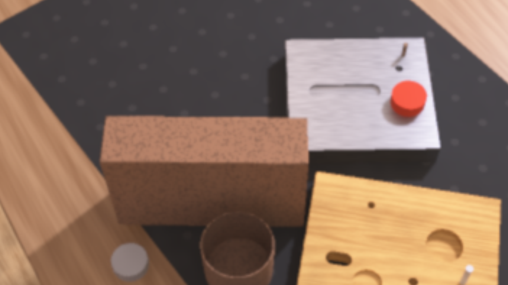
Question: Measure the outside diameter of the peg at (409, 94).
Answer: 0.034 meters.

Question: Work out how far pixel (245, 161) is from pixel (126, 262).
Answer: 0.153 meters.

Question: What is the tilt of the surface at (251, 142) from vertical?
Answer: 90 deg.

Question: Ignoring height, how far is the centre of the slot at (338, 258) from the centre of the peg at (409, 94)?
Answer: 0.181 meters.

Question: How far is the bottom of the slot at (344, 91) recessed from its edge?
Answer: 0.003 meters.

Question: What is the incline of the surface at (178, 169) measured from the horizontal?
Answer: 89 deg.

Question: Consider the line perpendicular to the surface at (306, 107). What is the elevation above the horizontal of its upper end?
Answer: 90 deg.

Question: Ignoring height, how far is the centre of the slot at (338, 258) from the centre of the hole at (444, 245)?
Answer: 0.095 meters.

